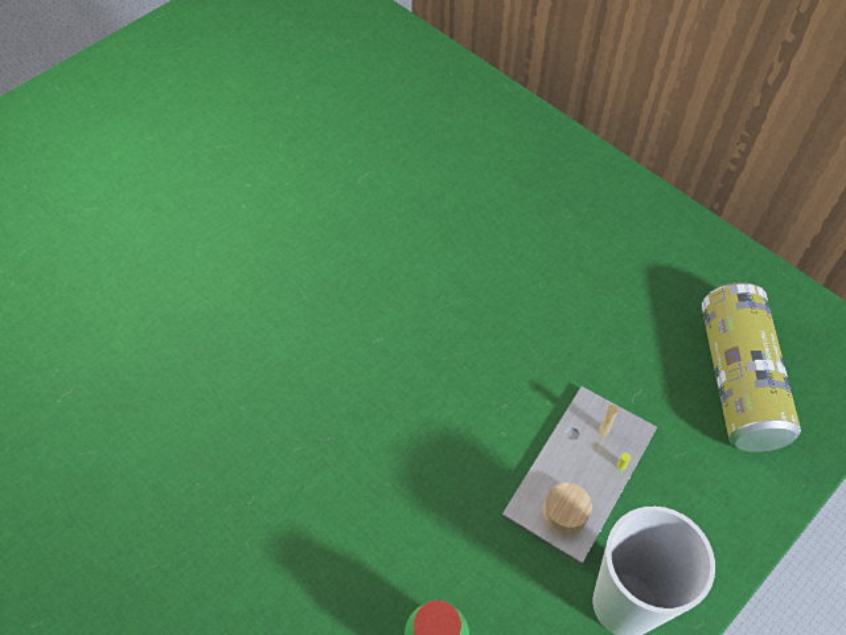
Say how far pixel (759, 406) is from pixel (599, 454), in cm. 12.7 cm
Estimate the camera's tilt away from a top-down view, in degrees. 32°
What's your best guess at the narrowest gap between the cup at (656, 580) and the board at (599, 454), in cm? 1.6 cm
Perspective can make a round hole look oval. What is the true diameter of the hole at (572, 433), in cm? 1.1 cm
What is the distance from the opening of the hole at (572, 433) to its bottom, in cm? 0.4 cm
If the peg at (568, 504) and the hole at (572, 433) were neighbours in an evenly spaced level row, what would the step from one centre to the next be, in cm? 6.7 cm
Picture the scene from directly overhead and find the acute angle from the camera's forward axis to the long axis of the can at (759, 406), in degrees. 0°
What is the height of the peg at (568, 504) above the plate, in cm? 1.8 cm
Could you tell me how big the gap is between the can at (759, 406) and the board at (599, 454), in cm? 5.3 cm
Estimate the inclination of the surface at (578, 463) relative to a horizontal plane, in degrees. 0°
